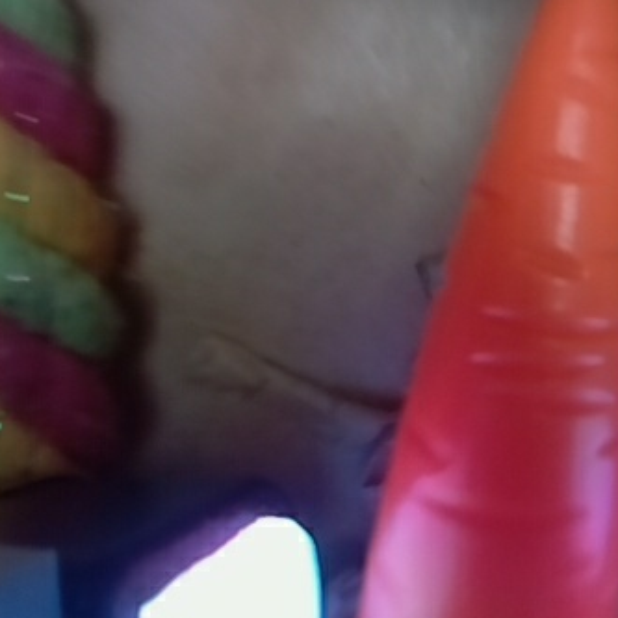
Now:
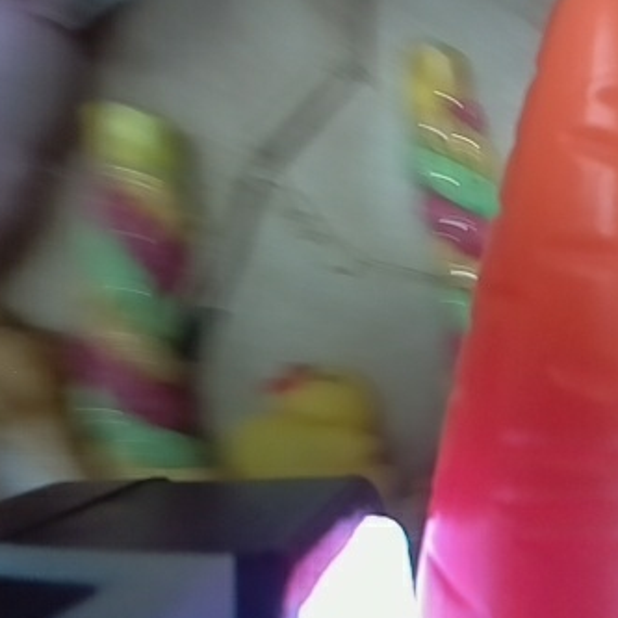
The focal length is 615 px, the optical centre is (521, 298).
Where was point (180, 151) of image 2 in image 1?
out of view
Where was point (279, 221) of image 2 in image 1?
out of view
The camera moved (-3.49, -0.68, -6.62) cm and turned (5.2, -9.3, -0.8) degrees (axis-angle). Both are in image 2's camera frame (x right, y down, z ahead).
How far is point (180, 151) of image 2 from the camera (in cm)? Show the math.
In image 1: out of view, so can't triangulate
Depth by eye ≈ 13.0 cm
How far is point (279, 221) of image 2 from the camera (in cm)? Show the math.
In image 1: out of view, so can't triangulate
Depth by eye ≈ 13.6 cm
